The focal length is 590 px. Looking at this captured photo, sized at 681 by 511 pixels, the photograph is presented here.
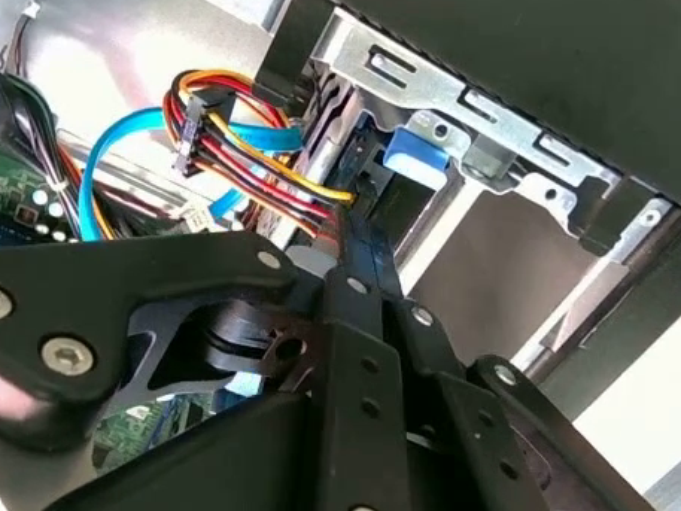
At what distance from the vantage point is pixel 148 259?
93 millimetres

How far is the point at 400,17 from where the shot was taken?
12.8cm

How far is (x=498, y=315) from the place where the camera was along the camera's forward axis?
233 millimetres

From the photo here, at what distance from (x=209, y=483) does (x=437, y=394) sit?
45mm

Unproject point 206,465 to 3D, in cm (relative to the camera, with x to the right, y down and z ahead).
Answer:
(-1.6, 2.5, 6.9)

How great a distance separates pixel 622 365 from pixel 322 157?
10.5 centimetres

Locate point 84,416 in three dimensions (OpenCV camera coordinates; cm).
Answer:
(-3.0, 1.9, 6.7)

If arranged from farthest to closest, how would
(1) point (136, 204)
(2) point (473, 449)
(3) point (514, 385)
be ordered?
(1) point (136, 204)
(3) point (514, 385)
(2) point (473, 449)

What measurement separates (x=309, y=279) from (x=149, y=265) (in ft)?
0.13

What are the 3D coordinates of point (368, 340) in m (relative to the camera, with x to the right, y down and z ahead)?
(0.005, 0.014, 0.100)

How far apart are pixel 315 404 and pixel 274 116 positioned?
0.449 feet

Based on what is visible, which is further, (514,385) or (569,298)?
(569,298)

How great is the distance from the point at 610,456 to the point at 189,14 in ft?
1.34

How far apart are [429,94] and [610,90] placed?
4.0 cm

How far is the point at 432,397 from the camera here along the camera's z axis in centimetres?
10.0

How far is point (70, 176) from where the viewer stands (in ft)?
0.81

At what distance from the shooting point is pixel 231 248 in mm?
109

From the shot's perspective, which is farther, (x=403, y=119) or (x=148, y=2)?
(x=148, y=2)

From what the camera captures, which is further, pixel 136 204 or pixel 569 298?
pixel 136 204

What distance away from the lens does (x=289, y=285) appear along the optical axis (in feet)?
0.38

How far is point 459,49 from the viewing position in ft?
0.43

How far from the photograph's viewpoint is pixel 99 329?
75 millimetres

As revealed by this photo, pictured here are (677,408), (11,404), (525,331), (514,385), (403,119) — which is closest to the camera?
(11,404)
